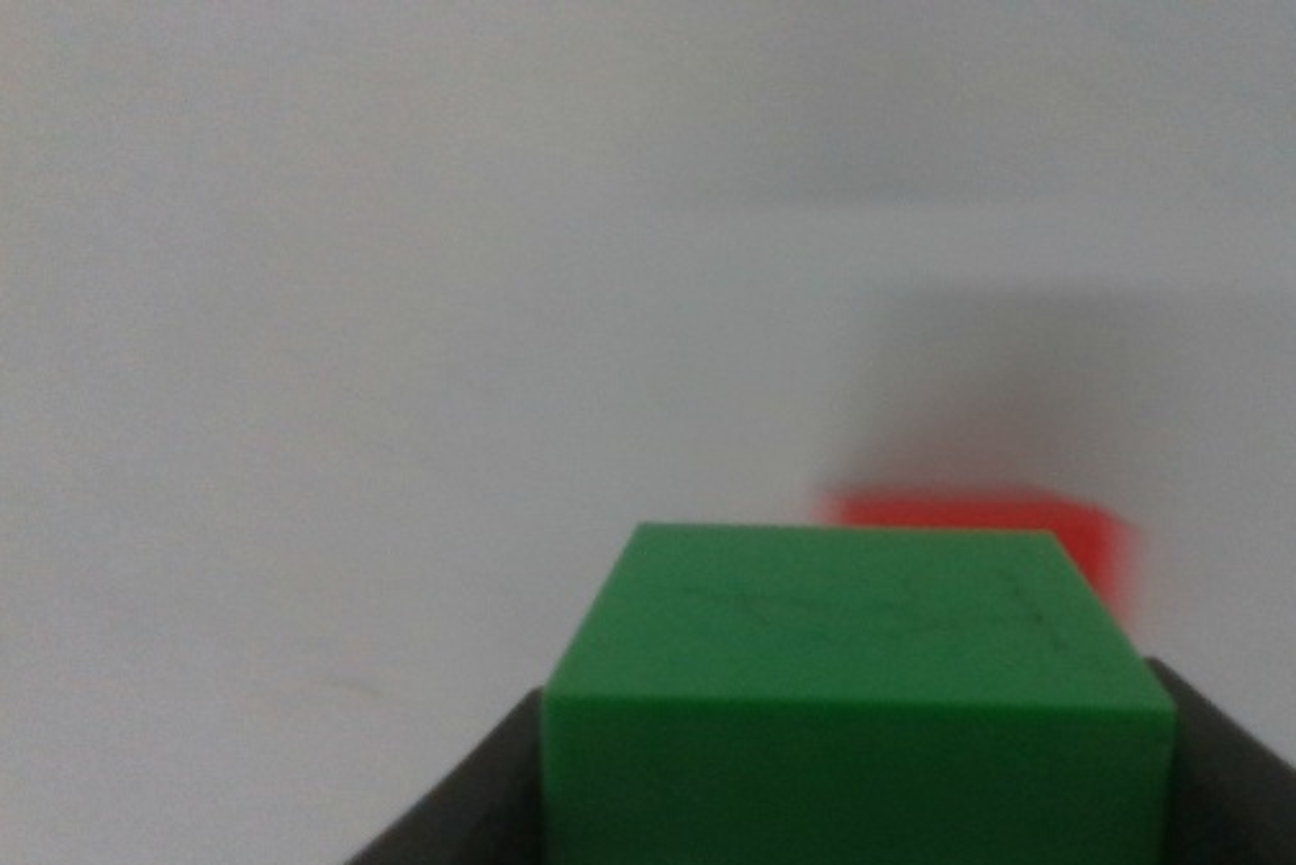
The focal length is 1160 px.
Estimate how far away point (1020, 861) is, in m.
0.111
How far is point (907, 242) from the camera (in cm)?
25.2
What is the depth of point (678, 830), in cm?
10.6
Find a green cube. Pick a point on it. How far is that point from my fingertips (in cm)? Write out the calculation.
Where the fingertips would meet: pixel (860, 747), depth ≈ 11.9 cm
Green cube: pixel (858, 714), depth ≈ 11.0 cm
Ahead = object depth - fingertip depth = 11.0 - 11.9 = -0.9 cm
Right of the fingertips ≈ 0.0 cm
Down from the fingertips ≈ -0.5 cm
Distance = sqrt(ahead^2 + right^2 + down^2) = sqrt((-0.9)^2 + 0.0^2 + (-0.5)^2) = 1.0 cm
